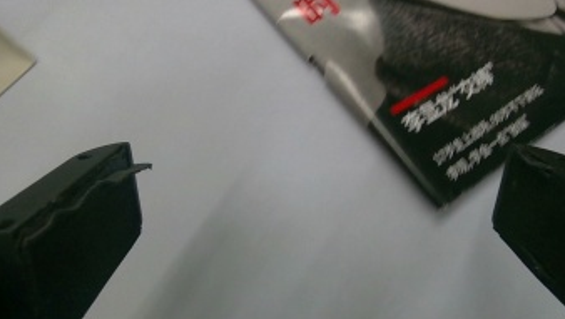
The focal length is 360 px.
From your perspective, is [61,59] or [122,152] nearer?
[122,152]

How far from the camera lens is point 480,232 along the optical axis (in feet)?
0.41

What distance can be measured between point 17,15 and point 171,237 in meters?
0.13

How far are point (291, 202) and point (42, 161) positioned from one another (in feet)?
0.31

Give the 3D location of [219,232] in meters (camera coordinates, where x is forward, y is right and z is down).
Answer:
(0.127, -0.022, 0.026)

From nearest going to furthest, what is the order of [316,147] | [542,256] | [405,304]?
[542,256] < [405,304] < [316,147]

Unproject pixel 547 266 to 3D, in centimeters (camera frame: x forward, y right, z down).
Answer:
(7.2, 5.4, 2.2)

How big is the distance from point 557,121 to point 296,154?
10.4 cm

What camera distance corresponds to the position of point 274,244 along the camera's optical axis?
4.93 inches

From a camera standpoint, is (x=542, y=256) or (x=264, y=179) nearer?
(x=542, y=256)

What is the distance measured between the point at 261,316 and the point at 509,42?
15.1 cm

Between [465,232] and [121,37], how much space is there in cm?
16.2

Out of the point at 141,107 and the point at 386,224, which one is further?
the point at 141,107

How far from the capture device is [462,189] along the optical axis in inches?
5.01

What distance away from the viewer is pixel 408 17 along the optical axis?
0.528 ft

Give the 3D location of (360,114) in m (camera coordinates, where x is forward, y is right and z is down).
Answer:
(0.143, 0.031, -0.018)

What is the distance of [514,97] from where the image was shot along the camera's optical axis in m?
0.14

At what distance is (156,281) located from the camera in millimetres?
122

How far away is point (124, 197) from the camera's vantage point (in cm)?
7.9

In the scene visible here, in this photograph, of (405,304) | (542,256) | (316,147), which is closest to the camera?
(542,256)

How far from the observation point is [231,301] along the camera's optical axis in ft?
0.39

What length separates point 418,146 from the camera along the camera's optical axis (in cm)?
13.5

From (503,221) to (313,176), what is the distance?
0.216ft
